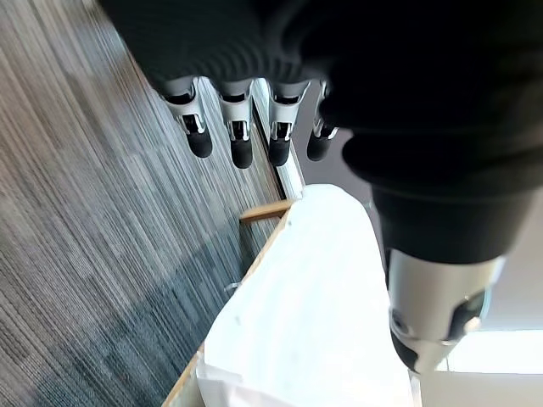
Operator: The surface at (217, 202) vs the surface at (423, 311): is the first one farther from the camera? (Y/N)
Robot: Y
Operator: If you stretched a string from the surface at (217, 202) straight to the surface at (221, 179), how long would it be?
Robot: Approximately 10.5 centimetres
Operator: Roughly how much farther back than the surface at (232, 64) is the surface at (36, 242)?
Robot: Approximately 48.6 centimetres
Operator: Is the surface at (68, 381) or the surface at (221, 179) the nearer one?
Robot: The surface at (68, 381)
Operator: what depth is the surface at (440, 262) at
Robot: Approximately 6.3 centimetres
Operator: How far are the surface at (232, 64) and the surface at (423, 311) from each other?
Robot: Approximately 8.2 centimetres
